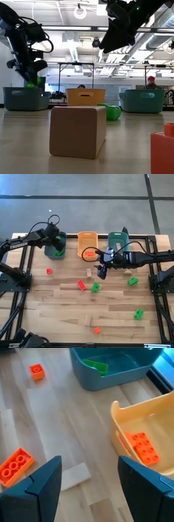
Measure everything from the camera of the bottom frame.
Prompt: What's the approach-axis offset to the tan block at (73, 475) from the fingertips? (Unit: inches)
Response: About 5.3 inches.

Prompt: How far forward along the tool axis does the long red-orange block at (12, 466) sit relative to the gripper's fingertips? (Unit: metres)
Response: The long red-orange block at (12, 466): 0.142 metres.

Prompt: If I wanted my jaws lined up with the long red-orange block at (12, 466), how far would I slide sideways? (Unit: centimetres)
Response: Something like 12.4 centimetres to the left.

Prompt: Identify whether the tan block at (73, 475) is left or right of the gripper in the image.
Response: It's left for the tan block at (73, 475).

